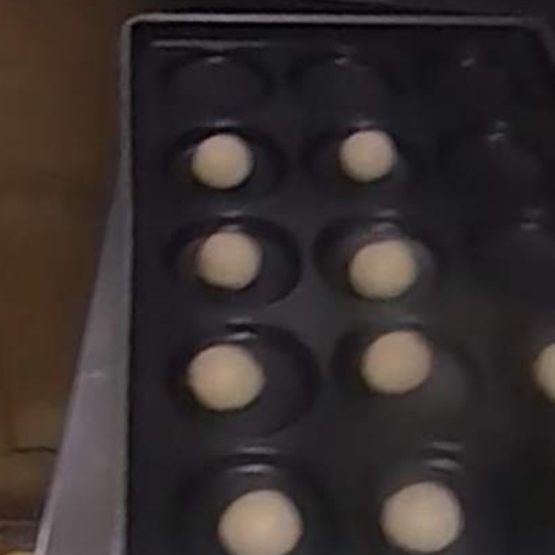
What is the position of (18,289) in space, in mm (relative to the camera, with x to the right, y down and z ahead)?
(-261, 12, 1075)

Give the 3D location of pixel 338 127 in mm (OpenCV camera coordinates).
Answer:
(53, -129, 930)

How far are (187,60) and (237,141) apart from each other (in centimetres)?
8.7

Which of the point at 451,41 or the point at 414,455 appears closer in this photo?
the point at 414,455

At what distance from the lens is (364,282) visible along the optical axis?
811 mm

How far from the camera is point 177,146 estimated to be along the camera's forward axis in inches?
36.00

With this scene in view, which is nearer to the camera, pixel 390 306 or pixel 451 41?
pixel 390 306

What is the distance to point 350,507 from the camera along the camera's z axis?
2.176ft

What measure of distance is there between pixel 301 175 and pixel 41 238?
299mm

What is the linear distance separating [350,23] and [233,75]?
0.142m

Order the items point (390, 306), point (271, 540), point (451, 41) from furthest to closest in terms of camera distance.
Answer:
point (451, 41), point (390, 306), point (271, 540)

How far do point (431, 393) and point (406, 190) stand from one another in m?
0.232

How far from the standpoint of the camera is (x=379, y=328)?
775mm

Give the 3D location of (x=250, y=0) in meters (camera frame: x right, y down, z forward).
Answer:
(-0.025, -0.262, 1.033)

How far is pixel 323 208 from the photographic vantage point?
0.885 meters

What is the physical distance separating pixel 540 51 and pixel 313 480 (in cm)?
52.9

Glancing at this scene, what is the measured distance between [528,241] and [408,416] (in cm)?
22.5

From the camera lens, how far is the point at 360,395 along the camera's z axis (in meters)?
0.735

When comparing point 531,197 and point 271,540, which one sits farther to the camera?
point 531,197

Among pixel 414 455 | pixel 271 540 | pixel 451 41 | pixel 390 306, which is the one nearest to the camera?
pixel 271 540

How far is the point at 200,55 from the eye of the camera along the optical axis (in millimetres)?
957

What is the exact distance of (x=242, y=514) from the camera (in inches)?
25.15

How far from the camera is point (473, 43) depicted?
100.7 centimetres
